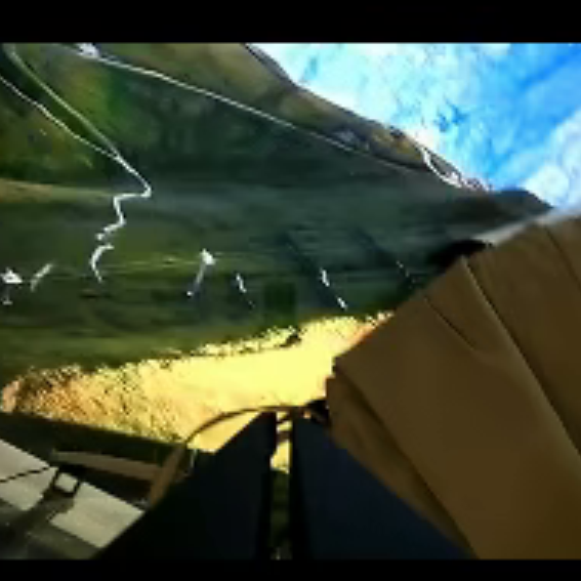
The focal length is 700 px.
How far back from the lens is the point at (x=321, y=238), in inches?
around 21.8 inches
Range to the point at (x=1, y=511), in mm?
around 536 millimetres
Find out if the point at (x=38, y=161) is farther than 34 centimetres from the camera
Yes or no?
yes
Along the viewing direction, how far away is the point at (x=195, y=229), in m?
around 0.546 metres
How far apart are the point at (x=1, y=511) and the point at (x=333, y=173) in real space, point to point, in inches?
around 14.7 inches
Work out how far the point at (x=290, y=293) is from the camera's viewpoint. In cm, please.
around 55.2 centimetres
